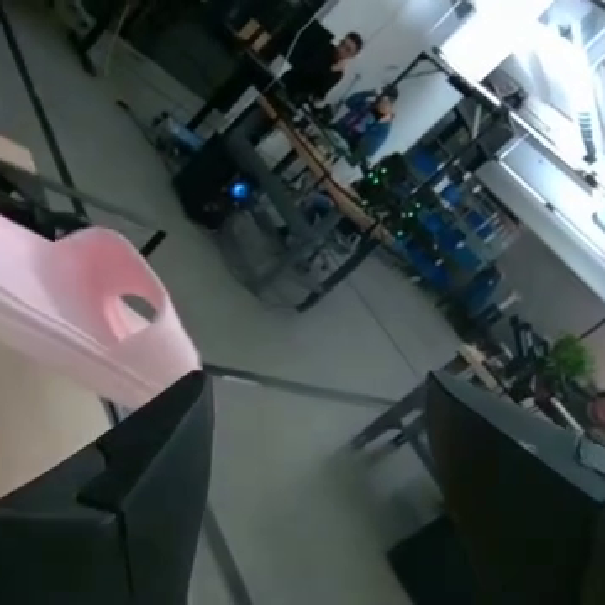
How deep is the slide at pixel (x=17, y=286) relative to the fingertips, in the gripper's pointing direction (cm)? 13.0 centimetres
How far must the arm move sideways so the gripper is aligned with the slide at pixel (x=17, y=286) (cm)? Left: 12.6 centimetres
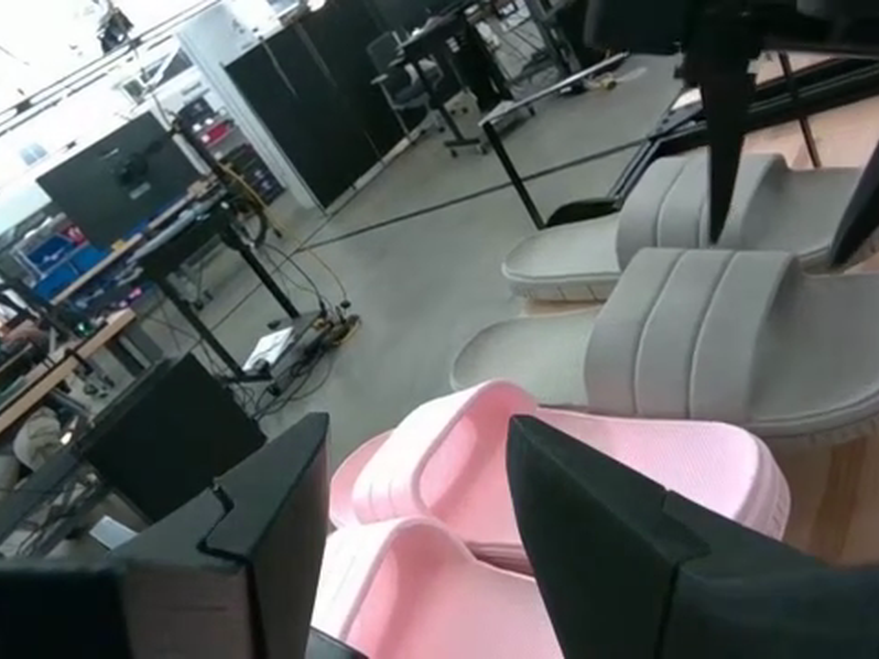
How deep is the pink slides at pixel (x=672, y=458) relative to the fingertips, in the gripper's pointing direction (cm)? 12.7 centimetres
How far must the arm move sideways so the gripper is aligned with the pink slides at pixel (x=672, y=458) (cm)? Right: 12.3 centimetres
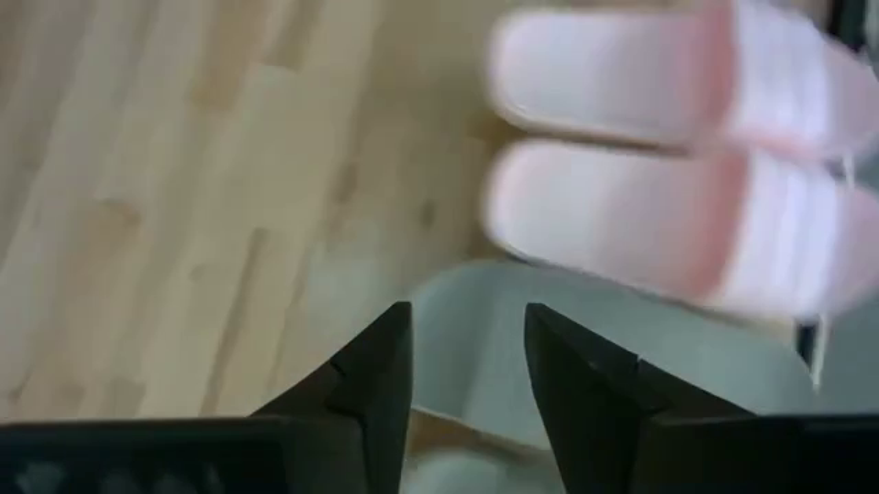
How deep is the grey slide at pixel (x=673, y=340) relative to the fingertips, in the gripper's pointing direction (cm)? 15.7 centimetres
How far must the arm move sideways so the gripper is aligned with the grey slide at pixel (x=673, y=340) (cm)? Right: 14.5 centimetres
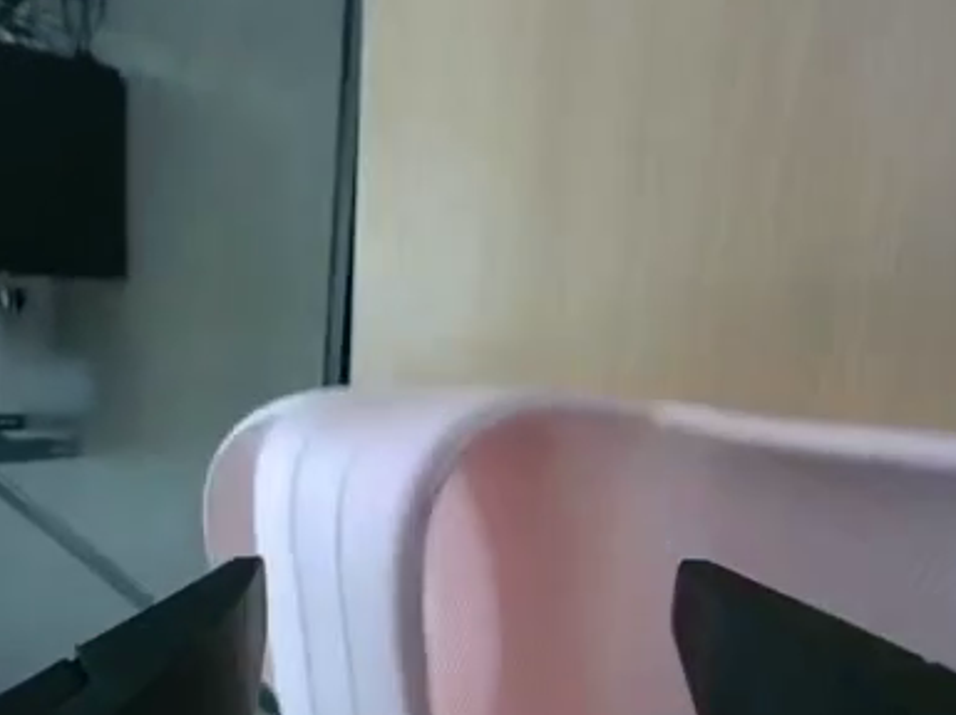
How deep is the ribbed strap at pixel (x=346, y=569) relative to the fingertips, in the gripper's pointing direction (cm)? 1.4 centimetres
How far must the arm move sideways so the gripper is aligned with the ribbed strap at pixel (x=346, y=569) (cm)? Left: 1.8 centimetres
